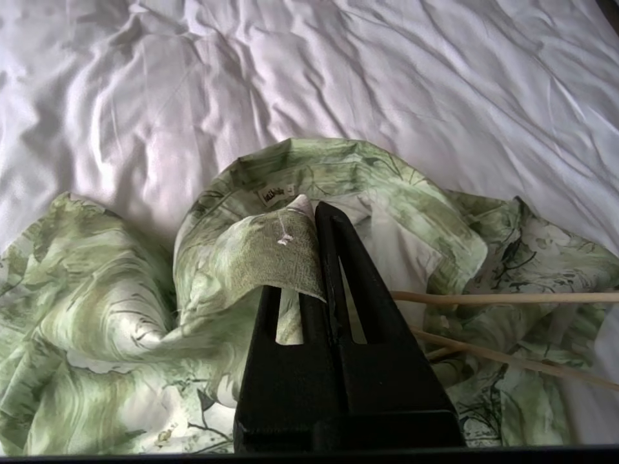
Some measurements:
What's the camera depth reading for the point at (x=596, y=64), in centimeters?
57.2 cm
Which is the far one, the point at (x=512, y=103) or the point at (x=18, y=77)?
the point at (x=512, y=103)
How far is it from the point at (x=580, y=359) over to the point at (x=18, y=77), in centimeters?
57.0 cm
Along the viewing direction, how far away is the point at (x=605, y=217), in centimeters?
47.0 cm
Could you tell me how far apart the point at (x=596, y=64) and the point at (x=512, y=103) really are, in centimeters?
16.5 cm
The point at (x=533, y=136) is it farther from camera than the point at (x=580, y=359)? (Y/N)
Y
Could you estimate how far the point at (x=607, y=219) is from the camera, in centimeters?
47.0 cm
